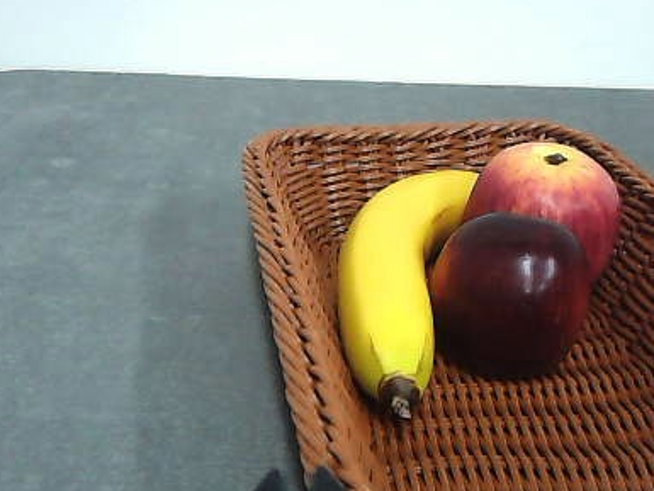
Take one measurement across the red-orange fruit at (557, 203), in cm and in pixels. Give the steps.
True size ≈ 6.8 cm
Opposite edges: (484, 166), (617, 234)
Apparent size = sqrt((617 - 484)^2 + (234 - 166)^2) = 149 px
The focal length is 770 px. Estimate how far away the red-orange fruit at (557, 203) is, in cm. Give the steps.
Distance from the camera = focal length * true size / apparent size = 770 * 6.8 / 149 = 35.1 cm
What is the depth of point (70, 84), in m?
0.722
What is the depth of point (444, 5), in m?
0.716
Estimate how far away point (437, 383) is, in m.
0.338
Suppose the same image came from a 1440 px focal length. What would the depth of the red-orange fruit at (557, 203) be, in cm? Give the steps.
Distance from the camera = focal length * true size / apparent size = 1440 * 6.8 / 149 = 65.7 cm
